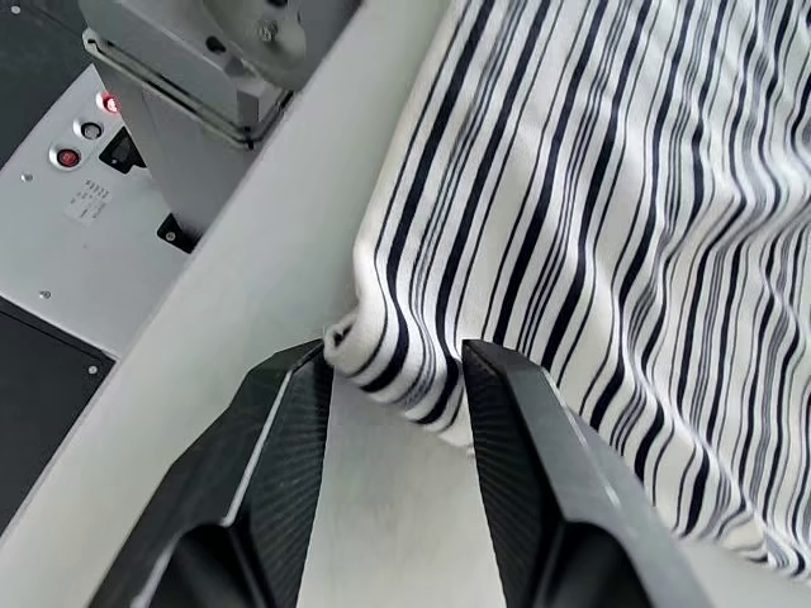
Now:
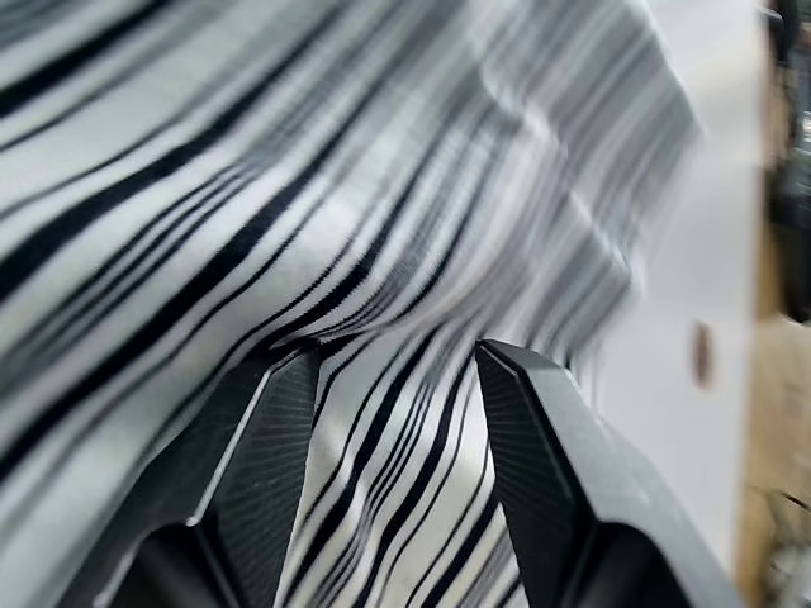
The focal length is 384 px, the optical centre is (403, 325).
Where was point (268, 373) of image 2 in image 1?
on the gripper
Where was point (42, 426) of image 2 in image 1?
out of view
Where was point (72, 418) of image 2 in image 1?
out of view
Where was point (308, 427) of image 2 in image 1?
on the gripper
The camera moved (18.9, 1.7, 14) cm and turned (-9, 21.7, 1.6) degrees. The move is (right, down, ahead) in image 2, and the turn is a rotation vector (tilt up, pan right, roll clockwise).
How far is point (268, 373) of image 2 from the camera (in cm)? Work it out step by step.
Match in image 1: it moves with the camera, so can't triangulate
Estimated depth ~ 7.5 cm
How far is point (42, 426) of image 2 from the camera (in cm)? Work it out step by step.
Match in image 1: out of view, so can't triangulate
Estimated depth ~ 6.5 cm
